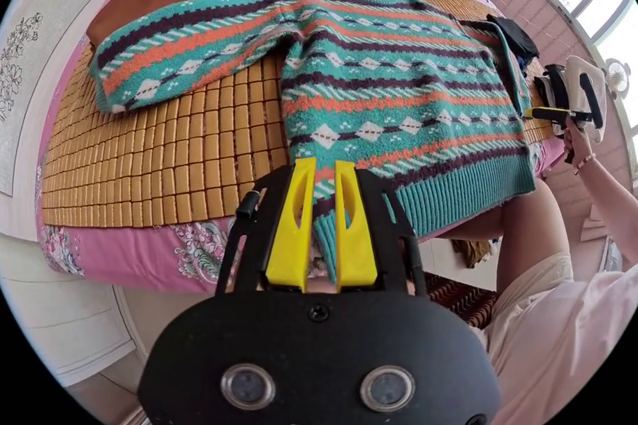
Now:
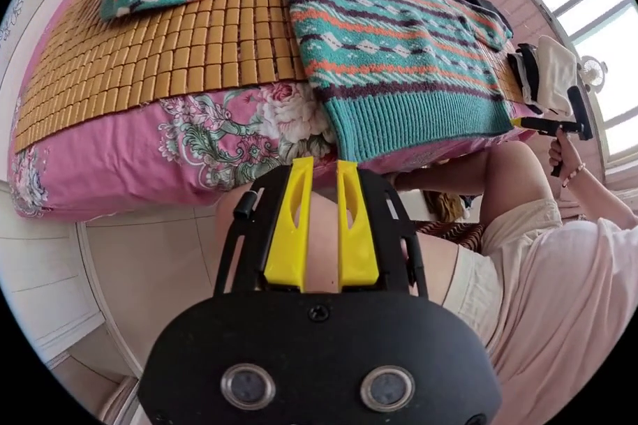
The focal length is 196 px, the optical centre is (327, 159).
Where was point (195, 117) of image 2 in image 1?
[205, 246]
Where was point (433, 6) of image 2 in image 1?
[452, 44]
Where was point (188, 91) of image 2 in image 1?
[194, 218]
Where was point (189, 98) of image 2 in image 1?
[196, 225]
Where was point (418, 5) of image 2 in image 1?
[434, 47]
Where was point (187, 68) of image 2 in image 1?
[189, 193]
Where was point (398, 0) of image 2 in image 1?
[410, 47]
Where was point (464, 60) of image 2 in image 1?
[487, 111]
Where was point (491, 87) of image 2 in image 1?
[517, 138]
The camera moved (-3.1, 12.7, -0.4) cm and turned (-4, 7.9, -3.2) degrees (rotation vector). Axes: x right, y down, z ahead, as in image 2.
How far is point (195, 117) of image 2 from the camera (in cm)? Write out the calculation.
In image 1: (205, 246)
Lens distortion: too large to triangulate
Estimated depth ≈ 18.5 cm
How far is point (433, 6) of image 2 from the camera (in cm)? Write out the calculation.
In image 1: (452, 44)
Lens distortion: too large to triangulate
Estimated depth ≈ 37.6 cm
